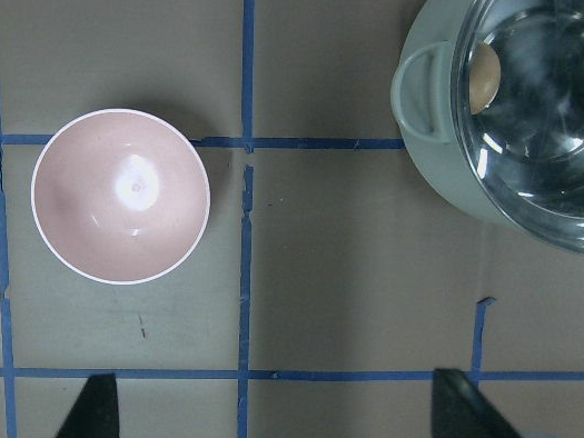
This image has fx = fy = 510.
The tool-frame vertical offset from the gripper line to the pot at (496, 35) comes out to 170 mm up.
Distance from the fingertips to the pink bowl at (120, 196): 356 mm.
The lid lies ahead of the gripper tips, along the gripper axis, by 305 mm.
To line the gripper up with the lid, it needs to move 241 mm to the right.
